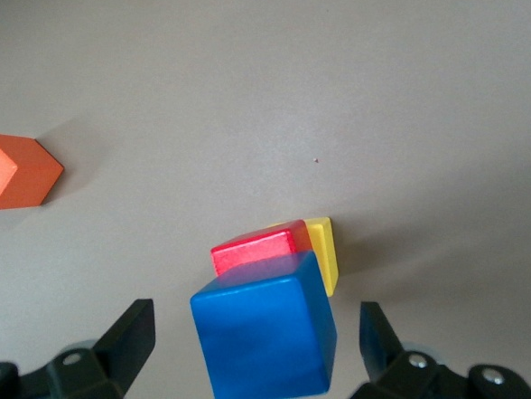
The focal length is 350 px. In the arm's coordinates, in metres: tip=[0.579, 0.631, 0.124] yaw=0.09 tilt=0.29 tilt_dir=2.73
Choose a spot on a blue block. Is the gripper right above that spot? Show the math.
Blue block: at (265, 321)
Where the gripper would land: (261, 310)
Offset right in the image ≈ 0.008 m
Offset up in the image ≈ 0.003 m
Image right, in the arm's axes = (cos(yaw), sin(yaw)) = (cos(0.09), sin(0.09)) = (0.996, 0.090)
Image up, in the arm's axes = (-sin(yaw), cos(yaw)) = (-0.090, 0.996)
Move = offset right × image right + offset up × image up = 0.008 × (0.996, 0.090) + 0.003 × (-0.090, 0.996) = (0.008, 0.004) m
Target = tip + move = (0.579, 0.631) + (0.008, 0.004) = (0.587, 0.635) m
Length of the move = √(0.008² + 0.004²) = 0.009 m
Lined up (within 0.02 m)? 0.009 < 0.02, so yes
